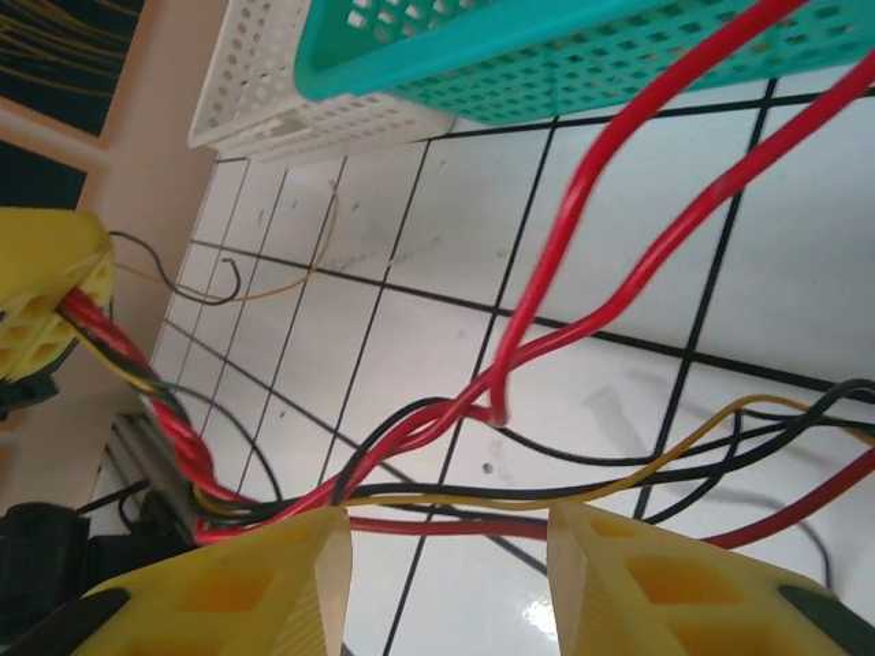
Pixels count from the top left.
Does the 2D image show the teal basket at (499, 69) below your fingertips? No.
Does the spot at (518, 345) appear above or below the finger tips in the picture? In the picture, the spot at (518, 345) is above the finger tips.
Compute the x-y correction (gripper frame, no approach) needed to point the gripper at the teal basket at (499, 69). The in-plane displacement from the gripper axis to the teal basket at (499, 69) amounts to 0.9 inches to the right and 2.8 inches up.
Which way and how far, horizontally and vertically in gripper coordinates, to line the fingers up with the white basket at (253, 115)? Shift 4.9 inches to the left and 1.7 inches up.
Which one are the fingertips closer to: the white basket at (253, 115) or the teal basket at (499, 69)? That's the teal basket.
